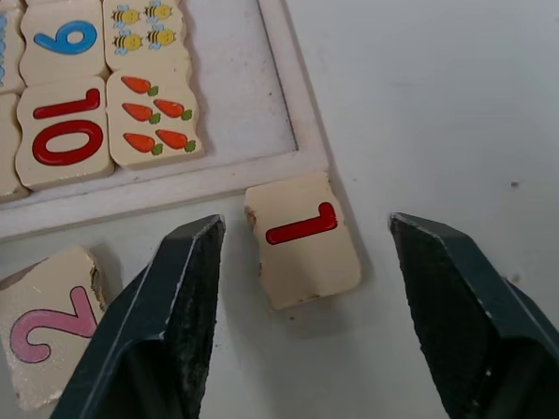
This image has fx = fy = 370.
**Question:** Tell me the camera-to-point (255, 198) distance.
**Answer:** 10.8 cm

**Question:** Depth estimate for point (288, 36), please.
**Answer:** 12.9 cm

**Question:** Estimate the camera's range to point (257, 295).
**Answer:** 10.1 cm

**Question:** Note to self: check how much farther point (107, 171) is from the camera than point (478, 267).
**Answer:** 3.9 cm

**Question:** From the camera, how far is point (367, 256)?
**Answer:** 10.5 cm

